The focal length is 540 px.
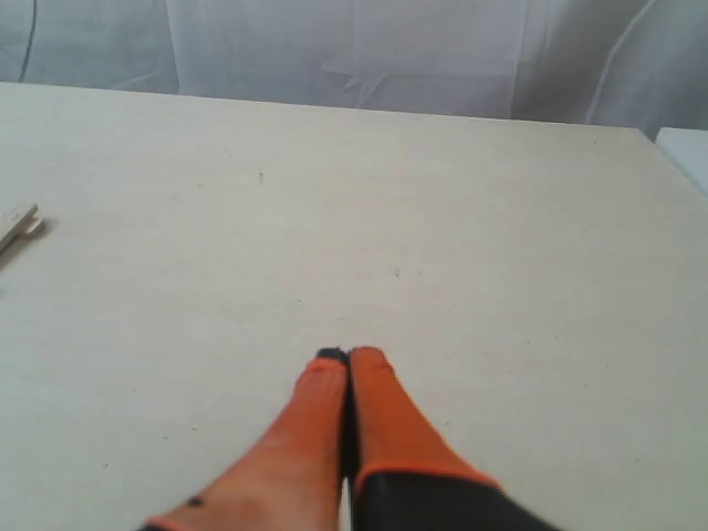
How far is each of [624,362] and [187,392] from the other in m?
0.274

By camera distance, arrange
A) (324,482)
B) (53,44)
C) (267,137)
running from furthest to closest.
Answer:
(53,44) > (267,137) > (324,482)

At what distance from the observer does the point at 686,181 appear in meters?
0.568

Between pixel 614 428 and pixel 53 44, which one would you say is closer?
pixel 614 428

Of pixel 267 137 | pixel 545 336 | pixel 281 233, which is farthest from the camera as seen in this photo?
pixel 267 137

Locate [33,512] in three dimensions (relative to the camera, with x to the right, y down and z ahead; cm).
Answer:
(-14.9, 12.6, 25.6)

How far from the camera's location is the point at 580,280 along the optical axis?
0.422m

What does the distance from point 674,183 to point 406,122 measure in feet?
0.951

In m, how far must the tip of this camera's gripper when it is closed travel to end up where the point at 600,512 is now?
0.222

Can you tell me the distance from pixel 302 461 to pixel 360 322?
0.296 metres

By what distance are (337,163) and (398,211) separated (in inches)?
3.99

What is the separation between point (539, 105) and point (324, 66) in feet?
0.989

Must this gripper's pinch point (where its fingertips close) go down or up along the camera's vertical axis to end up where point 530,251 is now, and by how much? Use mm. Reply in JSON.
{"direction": "up", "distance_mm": 25}

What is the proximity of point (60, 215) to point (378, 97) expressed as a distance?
46.1 centimetres

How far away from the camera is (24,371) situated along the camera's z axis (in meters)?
0.320

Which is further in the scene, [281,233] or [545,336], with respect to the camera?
[281,233]

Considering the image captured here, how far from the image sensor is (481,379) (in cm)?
33.6

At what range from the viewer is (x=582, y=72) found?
2.397ft

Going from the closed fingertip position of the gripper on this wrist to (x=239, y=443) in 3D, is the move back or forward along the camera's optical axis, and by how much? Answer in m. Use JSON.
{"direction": "forward", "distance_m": 0.171}

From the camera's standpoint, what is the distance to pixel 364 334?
1.180 feet

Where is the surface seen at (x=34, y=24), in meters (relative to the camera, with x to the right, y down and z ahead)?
(-0.434, -0.298, 0.751)

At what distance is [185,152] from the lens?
0.549 metres

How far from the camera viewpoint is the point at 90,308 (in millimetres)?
364

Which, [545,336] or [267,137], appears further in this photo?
[267,137]

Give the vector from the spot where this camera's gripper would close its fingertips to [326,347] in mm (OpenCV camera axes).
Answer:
(-16, 35, 227)

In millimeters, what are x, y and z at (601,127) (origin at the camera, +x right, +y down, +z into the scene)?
(303, -141, 670)

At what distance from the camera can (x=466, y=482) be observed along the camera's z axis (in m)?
0.070
